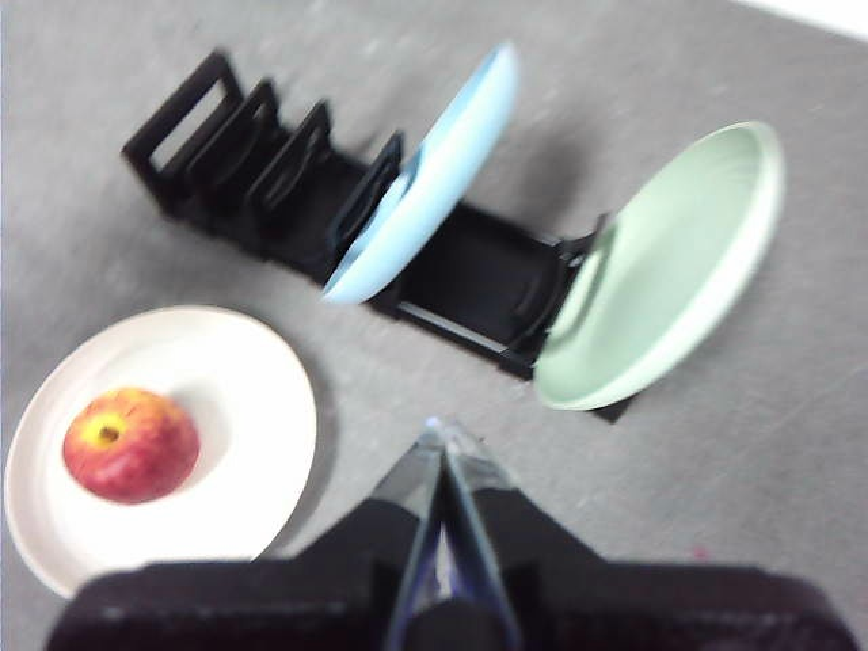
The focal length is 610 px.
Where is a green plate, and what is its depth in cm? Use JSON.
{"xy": [665, 271], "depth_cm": 37.7}
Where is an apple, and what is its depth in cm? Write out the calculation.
Location: (130, 446)
Opposite edges: (88, 404), (173, 489)
Apparent size = √((173 - 88)² + (489 - 404)²) = 120 px
Actual size ≈ 7.2 cm
Distance = focal length · actual size / apparent size = 610 · 7.2 / 120 = 36.6 cm
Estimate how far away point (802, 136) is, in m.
0.55
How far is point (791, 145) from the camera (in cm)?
54.6
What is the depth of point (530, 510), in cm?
9.3
